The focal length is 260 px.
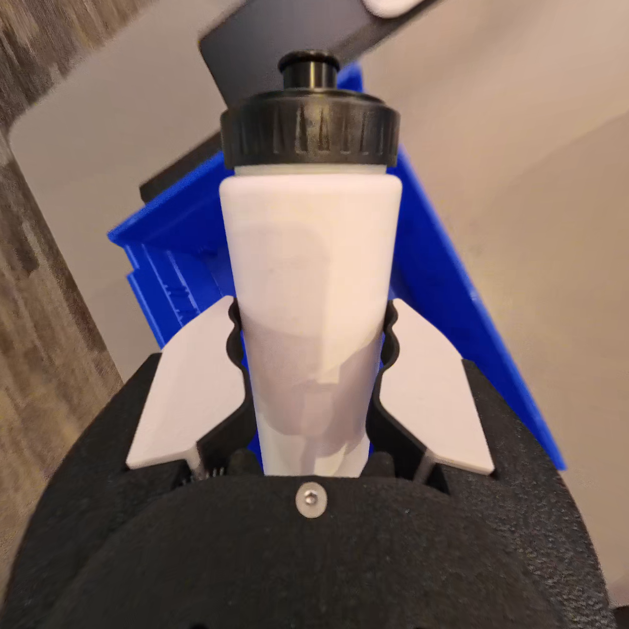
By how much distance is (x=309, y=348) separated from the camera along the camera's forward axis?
0.104 m

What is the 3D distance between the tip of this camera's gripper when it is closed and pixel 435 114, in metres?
0.239

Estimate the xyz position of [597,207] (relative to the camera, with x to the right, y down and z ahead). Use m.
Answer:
(0.248, -0.094, 0.231)

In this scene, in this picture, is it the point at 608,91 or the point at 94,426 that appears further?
the point at 608,91

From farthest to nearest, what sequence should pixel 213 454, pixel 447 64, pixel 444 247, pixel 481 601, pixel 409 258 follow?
1. pixel 447 64
2. pixel 409 258
3. pixel 444 247
4. pixel 213 454
5. pixel 481 601

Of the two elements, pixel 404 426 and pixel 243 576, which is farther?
pixel 404 426

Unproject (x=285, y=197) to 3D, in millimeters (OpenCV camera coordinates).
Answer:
(-9, -35, 80)

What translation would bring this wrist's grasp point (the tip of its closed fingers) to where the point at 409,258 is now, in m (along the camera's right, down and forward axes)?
(0.082, -0.039, 0.079)

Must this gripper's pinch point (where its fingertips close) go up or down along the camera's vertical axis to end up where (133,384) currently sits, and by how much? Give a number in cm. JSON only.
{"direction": "down", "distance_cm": 2.8}

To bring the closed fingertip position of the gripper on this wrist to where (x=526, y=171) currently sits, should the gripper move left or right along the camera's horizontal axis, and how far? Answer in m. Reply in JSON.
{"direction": "right", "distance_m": 0.193}

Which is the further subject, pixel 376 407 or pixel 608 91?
pixel 608 91

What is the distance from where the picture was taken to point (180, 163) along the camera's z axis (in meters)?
0.297

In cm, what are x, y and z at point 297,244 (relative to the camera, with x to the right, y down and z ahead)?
(-0.5, -2.3, 8.6)

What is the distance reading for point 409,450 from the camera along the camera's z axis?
0.212ft

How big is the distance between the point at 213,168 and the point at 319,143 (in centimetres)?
14.4

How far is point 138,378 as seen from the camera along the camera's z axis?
0.258 ft

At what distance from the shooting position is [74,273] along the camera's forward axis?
330 millimetres

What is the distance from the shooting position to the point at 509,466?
0.060 metres

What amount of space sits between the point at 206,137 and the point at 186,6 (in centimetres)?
13.8

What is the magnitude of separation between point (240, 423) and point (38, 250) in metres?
1.763

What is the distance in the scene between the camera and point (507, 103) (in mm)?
238

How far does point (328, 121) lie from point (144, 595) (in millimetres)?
104

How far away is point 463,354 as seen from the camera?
21.3cm

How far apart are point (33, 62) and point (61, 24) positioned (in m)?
0.210

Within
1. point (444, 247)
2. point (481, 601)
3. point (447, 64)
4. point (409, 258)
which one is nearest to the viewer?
point (481, 601)

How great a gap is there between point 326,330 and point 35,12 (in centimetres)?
209.2

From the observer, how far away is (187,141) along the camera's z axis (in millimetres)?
294
